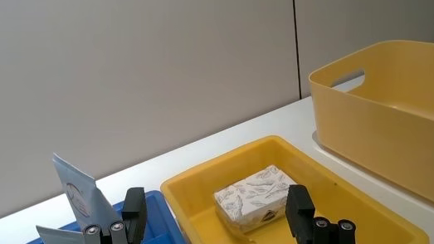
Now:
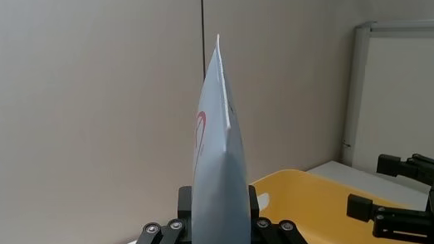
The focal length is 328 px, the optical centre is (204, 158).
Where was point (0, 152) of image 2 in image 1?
[104, 43]
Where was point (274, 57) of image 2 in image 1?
out of view
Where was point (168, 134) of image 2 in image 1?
[250, 16]
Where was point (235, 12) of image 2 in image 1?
out of view
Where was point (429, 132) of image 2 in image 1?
out of view
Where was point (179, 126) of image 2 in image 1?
[262, 7]
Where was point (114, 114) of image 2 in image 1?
out of view
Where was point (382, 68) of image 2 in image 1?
out of view
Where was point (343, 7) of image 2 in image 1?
out of view
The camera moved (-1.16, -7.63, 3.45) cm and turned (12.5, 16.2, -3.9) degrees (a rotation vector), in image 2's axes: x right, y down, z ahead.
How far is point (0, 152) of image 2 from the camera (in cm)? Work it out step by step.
Match in image 1: (104, 43)
Lens distortion: small
Without the rotation = (104, 43) rotated by (-12.5, -16.2, 3.9) degrees = (6, 99)
Disparity in y = 99 − 152 = -53 px
Pixels from centre = 99 − 158 = -59 px
Depth = (focal length × move down − pixels from centre × move ahead) / disparity = (328 × (-7.63) − (-59) × 3.45) / (-53) = (-2502.64 − (-203.55)) / (-53) = -2299.09 / (-53) = 43.4 cm
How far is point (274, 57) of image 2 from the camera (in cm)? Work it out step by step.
Match in image 1: out of view, so can't triangulate
Estimated depth ≈ 70.0 cm
